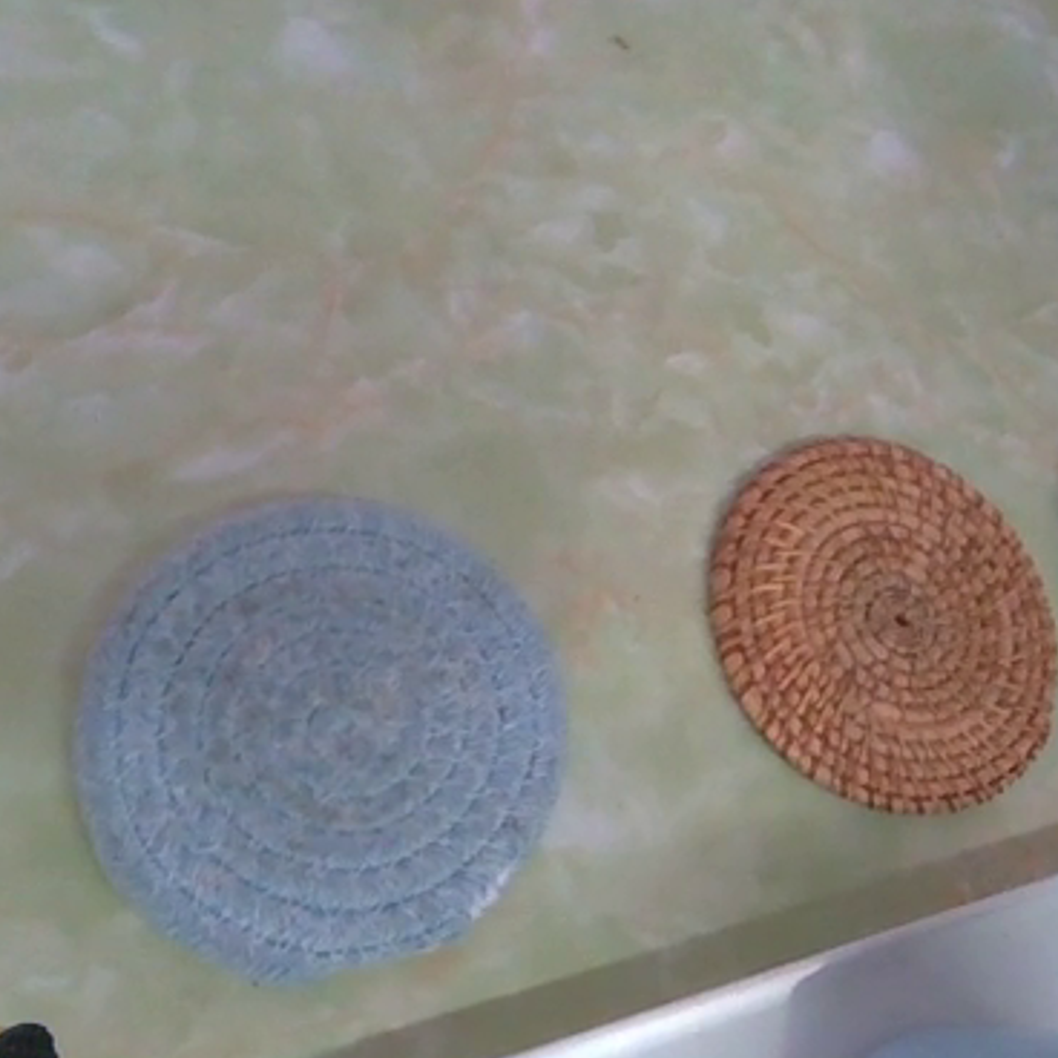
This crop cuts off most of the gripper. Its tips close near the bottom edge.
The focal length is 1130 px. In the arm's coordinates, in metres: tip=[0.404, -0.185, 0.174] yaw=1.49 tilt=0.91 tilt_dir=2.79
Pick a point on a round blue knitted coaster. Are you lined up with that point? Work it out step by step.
Round blue knitted coaster: at (317, 737)
Where the gripper would land, going straight down: (356, 1054)
Offset right in the picture ≈ -0.015 m
Offset up in the picture ≈ 0.064 m
Picture right, in the arm's axes = (cos(yaw), sin(yaw)) = (cos(1.49), sin(1.49)) = (0.081, 0.997)
Picture up, in the arm's axes = (-sin(yaw), cos(yaw)) = (-0.997, 0.081)
Move = offset right × picture right + offset up × picture up = -0.015 × (0.081, 0.997) + 0.064 × (-0.997, 0.081) = (-0.065, -0.010) m
Target = tip + move = (0.404, -0.185) + (-0.065, -0.010) = (0.339, -0.195) m
Length of the move = √((-0.065)² + (-0.010)²) = 0.066 m
Lined up (within 0.02 m)? 0.066 ≥ 0.02, so no
